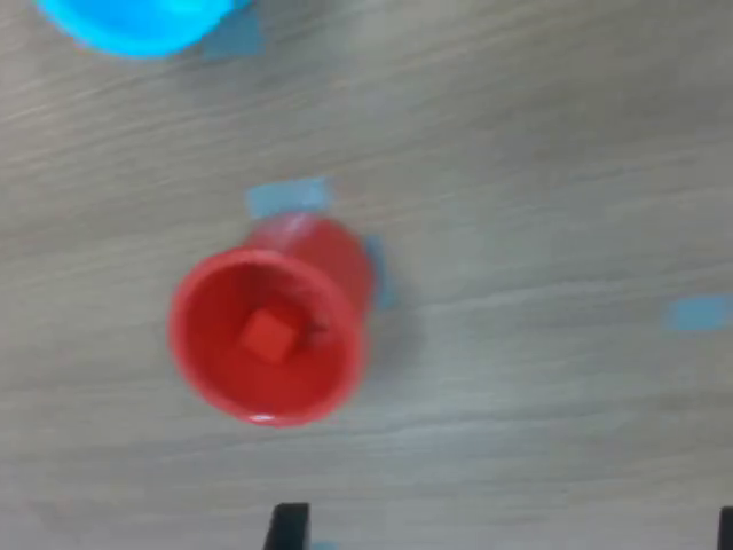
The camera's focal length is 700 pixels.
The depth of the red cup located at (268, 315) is 14.6in.
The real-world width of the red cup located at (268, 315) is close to 3.6in.
